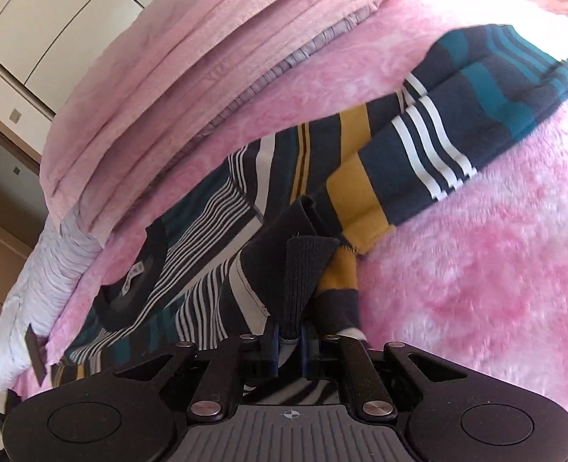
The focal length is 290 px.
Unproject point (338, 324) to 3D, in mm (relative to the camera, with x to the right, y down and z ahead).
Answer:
(23, 39, 120)

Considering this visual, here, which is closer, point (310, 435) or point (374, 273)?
point (310, 435)

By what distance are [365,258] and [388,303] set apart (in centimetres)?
3.7

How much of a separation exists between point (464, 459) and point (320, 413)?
3.2 centimetres

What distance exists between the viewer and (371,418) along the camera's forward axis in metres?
0.052

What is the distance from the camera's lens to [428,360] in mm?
74

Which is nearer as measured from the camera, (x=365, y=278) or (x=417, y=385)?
(x=417, y=385)

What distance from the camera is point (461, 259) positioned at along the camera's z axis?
0.508 feet

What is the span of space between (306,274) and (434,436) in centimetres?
9.6

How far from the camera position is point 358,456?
0.131ft

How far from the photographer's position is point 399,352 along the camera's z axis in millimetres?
78

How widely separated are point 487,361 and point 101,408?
165 millimetres

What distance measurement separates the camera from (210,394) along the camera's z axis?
0.197 feet

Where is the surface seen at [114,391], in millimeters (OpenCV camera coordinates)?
(-41, 38, 55)

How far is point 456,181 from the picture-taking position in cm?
17.7

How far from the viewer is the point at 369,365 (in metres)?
0.073

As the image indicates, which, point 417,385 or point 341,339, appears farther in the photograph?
point 341,339

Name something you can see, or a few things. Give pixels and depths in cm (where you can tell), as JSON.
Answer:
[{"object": "sweater", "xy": [214, 225]}, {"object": "collar", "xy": [136, 280]}, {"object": "bedding", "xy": [155, 100]}, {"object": "dark ribbed cuff", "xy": [300, 280], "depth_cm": 13.1}, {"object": "blanket", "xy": [488, 296]}, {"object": "sleeve", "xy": [429, 159]}]
